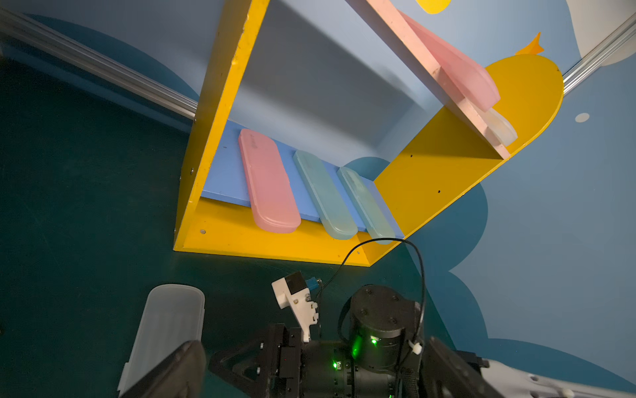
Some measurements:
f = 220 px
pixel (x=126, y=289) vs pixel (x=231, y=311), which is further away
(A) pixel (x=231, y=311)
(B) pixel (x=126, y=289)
(A) pixel (x=231, y=311)

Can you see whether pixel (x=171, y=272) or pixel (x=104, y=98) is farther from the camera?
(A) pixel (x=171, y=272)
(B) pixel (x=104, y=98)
(B) pixel (x=104, y=98)

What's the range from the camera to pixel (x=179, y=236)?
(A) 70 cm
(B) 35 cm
(B) 35 cm

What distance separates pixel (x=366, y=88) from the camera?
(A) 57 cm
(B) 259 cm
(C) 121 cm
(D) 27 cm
(A) 57 cm

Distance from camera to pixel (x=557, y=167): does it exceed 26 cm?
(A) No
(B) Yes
(B) Yes

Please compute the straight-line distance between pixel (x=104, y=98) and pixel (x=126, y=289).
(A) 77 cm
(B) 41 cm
(B) 41 cm

